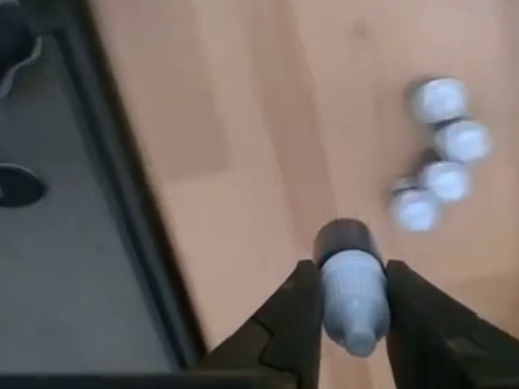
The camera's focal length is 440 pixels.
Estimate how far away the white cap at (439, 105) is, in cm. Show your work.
Physical size ~ 1.7 cm
Edges: (439, 78), (439, 121)
Size in the image = 121 - 78 = 43 px
Depth = focal length * physical size / size in the image = 440 * 1.7 / 43 = 17.4 cm
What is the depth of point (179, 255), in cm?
25.0
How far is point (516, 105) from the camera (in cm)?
21.1
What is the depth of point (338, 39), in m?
0.206
